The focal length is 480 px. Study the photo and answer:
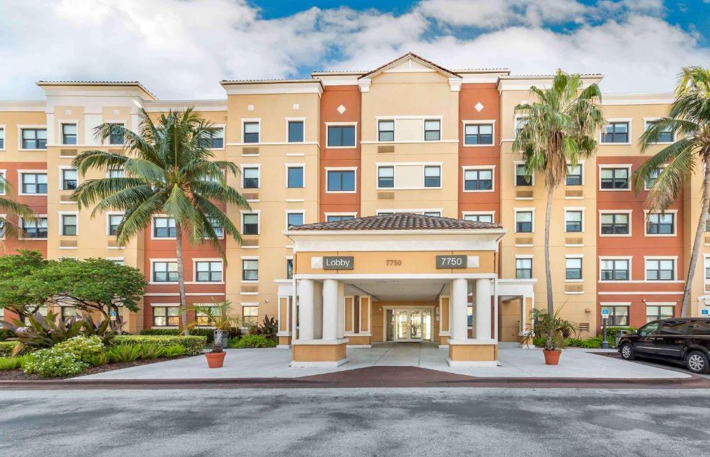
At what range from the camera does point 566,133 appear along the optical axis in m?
23.7

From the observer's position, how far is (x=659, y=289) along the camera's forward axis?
90.5 feet

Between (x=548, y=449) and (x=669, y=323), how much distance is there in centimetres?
1275

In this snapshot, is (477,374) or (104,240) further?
(104,240)

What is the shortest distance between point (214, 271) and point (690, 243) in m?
27.8

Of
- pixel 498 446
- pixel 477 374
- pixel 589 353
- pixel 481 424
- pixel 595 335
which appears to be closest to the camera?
pixel 498 446

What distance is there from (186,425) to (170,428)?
0.31m

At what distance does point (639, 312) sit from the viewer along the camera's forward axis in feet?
90.3

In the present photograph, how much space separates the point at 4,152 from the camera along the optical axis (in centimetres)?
3044

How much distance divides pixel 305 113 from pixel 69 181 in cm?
1514

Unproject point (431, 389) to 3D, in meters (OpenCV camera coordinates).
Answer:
(2.06, 4.31, 12.89)

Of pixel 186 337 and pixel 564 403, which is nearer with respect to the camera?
pixel 564 403

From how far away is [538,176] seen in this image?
27.8m

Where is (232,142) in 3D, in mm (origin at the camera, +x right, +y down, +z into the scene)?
(-7445, -5252, 29188)

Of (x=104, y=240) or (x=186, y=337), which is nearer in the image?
(x=186, y=337)

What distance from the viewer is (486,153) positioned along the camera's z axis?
1124 inches

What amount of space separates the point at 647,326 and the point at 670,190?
8894mm

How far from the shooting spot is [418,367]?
16.4 metres

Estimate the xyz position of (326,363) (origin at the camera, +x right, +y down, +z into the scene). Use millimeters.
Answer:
(-991, 4643, 16516)

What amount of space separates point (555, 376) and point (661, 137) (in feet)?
68.3

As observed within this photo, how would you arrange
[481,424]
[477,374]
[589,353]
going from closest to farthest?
[481,424], [477,374], [589,353]

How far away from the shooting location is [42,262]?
26453mm

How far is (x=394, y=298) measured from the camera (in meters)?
27.1
